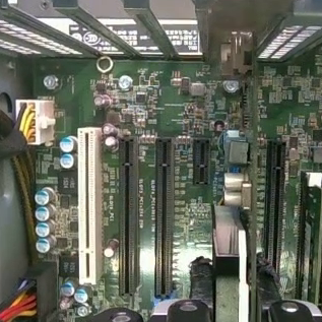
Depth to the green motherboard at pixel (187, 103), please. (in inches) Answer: Roughly 8.7 inches
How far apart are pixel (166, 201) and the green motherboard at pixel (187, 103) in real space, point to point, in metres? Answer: Roughly 0.056 metres
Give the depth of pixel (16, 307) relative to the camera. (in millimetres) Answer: Roughly 208 millimetres
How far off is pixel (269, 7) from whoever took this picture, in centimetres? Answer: Roughly 11.1 centimetres
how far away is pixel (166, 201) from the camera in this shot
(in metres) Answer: Roughly 0.228 metres
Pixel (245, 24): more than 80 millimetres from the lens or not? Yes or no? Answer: Yes
